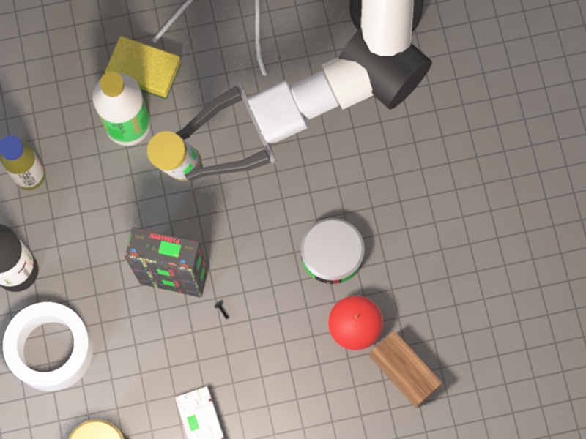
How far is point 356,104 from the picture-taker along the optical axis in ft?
6.59

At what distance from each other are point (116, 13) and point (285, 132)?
42.7 cm

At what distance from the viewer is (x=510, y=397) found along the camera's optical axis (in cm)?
190.4

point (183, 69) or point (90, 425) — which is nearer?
point (90, 425)

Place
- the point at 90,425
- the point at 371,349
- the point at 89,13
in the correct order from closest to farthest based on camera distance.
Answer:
the point at 90,425 → the point at 371,349 → the point at 89,13

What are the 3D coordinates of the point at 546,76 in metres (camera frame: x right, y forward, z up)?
(0.353, 2.016, 0.200)

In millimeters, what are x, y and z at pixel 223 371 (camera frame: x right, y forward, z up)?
(-92, 1918, -202)

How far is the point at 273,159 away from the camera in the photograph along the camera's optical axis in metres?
1.75

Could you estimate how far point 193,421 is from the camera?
1.86m

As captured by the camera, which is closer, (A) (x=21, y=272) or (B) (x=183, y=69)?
(A) (x=21, y=272)

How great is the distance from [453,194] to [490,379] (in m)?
0.26

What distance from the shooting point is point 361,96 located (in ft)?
5.73

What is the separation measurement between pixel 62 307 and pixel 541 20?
0.78 m

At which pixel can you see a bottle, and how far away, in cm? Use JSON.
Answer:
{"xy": [121, 108], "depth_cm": 187.7}

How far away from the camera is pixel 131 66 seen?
1999 millimetres

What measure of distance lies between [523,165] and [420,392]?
35.4 centimetres

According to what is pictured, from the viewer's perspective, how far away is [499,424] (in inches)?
74.63

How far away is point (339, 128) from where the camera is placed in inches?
78.80
